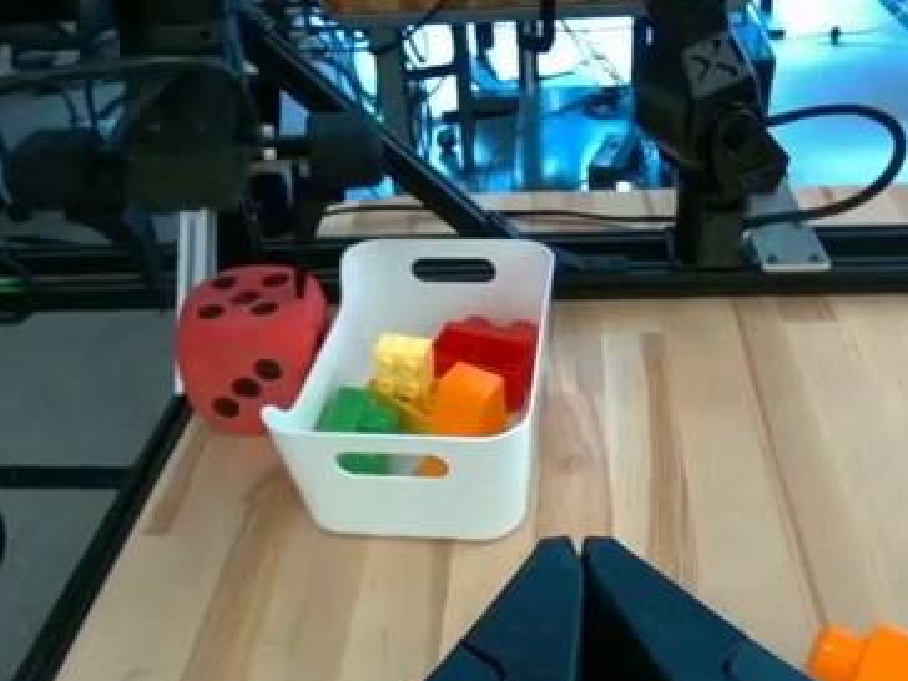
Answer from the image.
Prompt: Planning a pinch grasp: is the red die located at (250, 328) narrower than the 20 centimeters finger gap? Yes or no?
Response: Yes

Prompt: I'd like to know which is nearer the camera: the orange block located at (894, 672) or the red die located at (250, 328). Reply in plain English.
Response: The orange block.

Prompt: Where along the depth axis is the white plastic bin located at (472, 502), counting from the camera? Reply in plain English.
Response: Close to 41.8 centimeters.

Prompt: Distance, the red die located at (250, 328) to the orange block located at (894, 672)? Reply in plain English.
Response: ~37.2 centimeters

